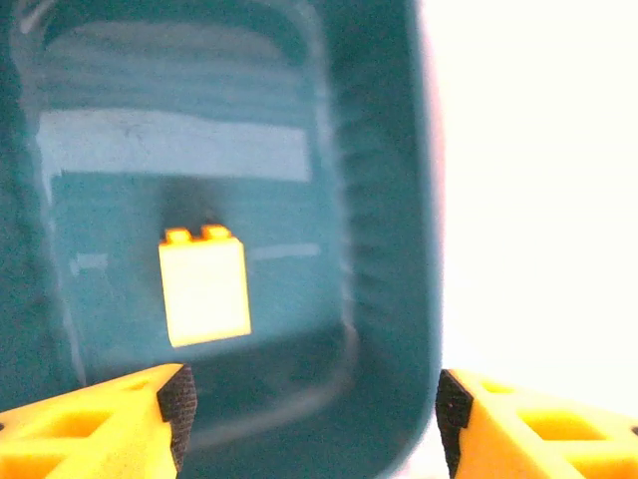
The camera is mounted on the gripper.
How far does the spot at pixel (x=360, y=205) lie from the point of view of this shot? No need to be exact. Its depth is about 0.20 m.
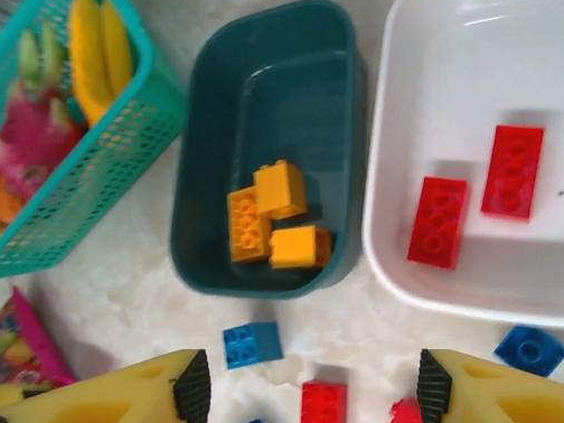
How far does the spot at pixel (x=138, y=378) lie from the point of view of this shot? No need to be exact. Its depth is about 0.08 m.
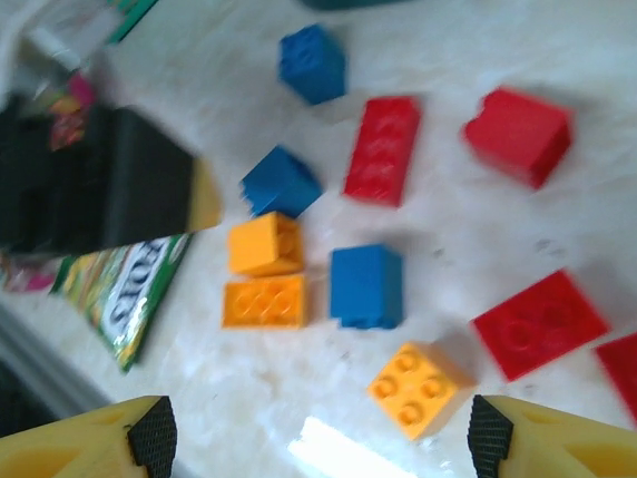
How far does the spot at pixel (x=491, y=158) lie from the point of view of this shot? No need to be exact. Its depth is about 0.22 m.
